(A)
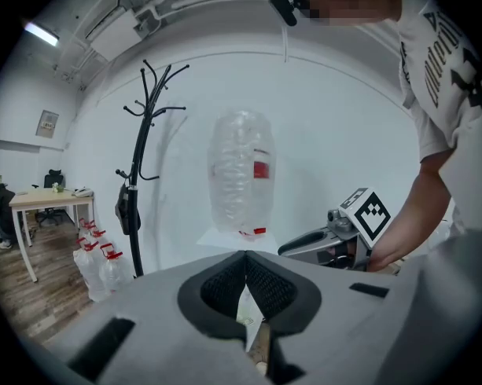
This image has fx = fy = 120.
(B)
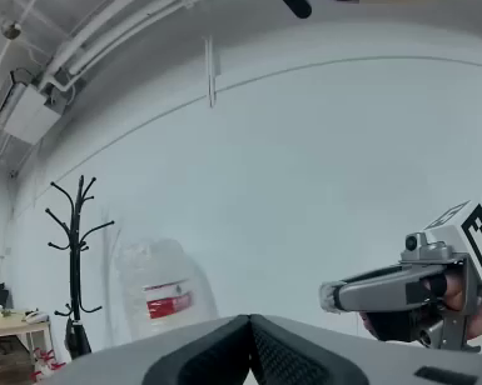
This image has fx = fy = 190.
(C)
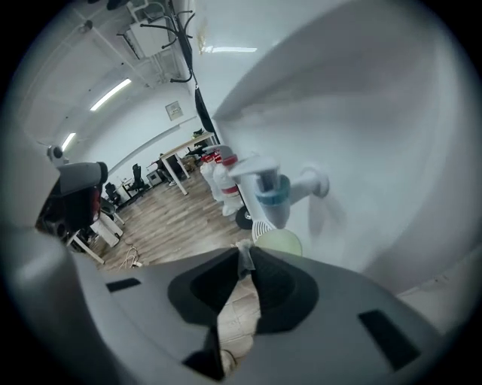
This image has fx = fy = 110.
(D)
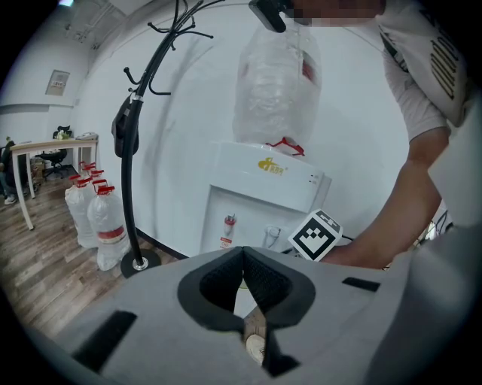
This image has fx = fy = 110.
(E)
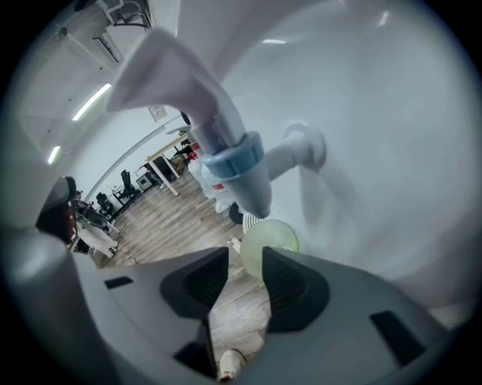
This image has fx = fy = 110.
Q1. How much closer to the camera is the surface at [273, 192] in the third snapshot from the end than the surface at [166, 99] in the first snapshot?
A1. 64.3 centimeters

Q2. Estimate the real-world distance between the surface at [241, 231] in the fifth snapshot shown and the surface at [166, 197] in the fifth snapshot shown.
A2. 187.3 centimeters

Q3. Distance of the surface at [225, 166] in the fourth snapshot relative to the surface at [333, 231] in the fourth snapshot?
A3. 24.9 centimeters

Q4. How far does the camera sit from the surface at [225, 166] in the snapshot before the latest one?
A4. 26.1 centimeters

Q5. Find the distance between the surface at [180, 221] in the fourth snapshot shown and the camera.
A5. 66.2 centimeters

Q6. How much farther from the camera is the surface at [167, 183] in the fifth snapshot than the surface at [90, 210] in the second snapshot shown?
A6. 47.9 centimeters

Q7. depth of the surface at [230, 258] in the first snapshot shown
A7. 8.8 centimeters

